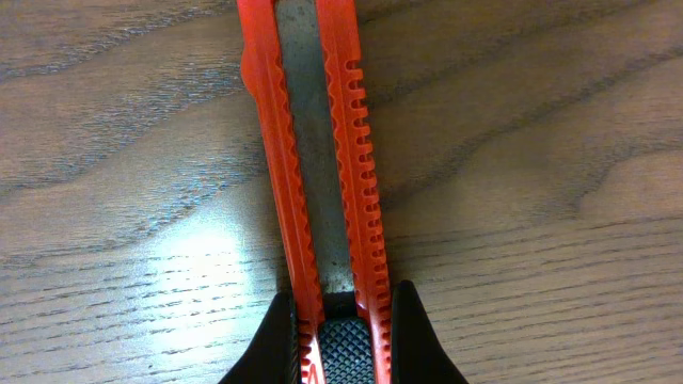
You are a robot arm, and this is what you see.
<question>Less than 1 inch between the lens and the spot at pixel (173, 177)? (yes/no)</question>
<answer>No</answer>
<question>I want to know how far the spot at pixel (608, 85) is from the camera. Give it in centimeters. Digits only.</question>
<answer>8.7</answer>
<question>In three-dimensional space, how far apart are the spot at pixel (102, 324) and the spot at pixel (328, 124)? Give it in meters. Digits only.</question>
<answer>0.087</answer>
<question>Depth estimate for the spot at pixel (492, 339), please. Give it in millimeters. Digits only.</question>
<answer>107</answer>
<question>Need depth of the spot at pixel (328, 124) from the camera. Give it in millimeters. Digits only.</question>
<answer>84</answer>
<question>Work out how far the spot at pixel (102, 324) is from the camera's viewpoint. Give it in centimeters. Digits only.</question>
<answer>9.9</answer>
